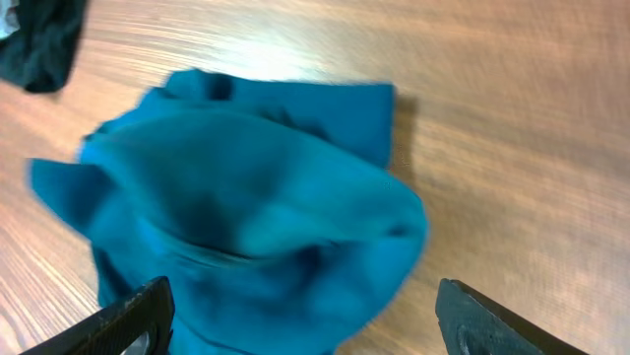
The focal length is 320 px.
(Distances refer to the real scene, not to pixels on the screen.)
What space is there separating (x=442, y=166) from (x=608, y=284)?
0.341 ft

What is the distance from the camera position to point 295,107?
0.761 feet

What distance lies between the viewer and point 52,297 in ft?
1.227

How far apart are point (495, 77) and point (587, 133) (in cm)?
5.8

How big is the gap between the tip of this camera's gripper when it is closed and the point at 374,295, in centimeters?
9.3

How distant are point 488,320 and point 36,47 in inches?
19.99

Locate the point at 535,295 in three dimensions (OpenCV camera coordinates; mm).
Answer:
(128, 68, 180)

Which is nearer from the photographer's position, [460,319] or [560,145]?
[460,319]

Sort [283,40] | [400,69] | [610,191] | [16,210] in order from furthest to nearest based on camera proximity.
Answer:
[16,210] → [283,40] → [400,69] → [610,191]

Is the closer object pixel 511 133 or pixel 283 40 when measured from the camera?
pixel 511 133

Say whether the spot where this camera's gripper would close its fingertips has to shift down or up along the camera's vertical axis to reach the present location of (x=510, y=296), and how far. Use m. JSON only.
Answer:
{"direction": "down", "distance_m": 0.035}

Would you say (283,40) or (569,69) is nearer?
(569,69)

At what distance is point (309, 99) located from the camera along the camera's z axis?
0.228 meters

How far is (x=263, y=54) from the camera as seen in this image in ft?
0.887

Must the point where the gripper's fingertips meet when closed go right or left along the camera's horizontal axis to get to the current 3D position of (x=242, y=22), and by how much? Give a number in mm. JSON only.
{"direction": "left", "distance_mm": 61}

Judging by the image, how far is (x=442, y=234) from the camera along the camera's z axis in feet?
0.665

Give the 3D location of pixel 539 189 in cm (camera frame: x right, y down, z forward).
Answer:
(13.2, 0.8, 18.3)

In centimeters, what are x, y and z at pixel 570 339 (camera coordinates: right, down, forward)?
(14.1, 8.9, 17.2)

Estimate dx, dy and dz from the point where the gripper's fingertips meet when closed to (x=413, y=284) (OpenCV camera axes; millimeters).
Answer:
(67, 35, 113)

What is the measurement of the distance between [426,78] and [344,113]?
60 millimetres

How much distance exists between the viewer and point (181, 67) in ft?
1.016

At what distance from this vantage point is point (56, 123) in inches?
15.55

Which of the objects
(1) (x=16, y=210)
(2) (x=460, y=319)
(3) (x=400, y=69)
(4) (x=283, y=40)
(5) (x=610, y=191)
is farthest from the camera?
(1) (x=16, y=210)

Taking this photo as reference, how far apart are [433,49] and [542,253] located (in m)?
0.142

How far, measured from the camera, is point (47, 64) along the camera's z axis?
1.237ft

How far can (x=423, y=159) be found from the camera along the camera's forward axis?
0.210 m

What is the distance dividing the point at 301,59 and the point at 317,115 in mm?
60
